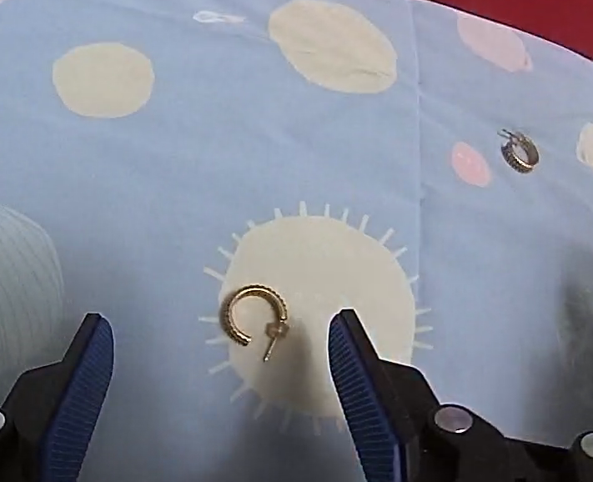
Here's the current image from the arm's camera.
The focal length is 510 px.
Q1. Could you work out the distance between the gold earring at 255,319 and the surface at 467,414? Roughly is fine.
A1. Around 72 mm.

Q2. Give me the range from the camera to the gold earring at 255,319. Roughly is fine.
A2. Around 143 mm.

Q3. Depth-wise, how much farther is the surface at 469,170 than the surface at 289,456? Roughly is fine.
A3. Around 58 mm.

